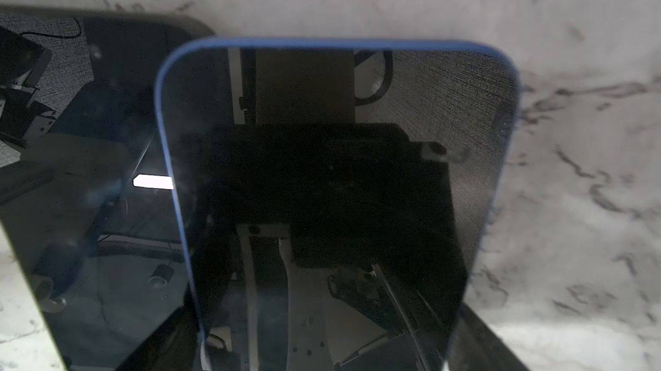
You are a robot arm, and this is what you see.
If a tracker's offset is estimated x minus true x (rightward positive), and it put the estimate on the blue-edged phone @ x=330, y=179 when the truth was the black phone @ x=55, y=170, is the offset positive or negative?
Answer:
positive
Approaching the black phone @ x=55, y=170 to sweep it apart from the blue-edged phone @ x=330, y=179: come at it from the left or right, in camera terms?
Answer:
right
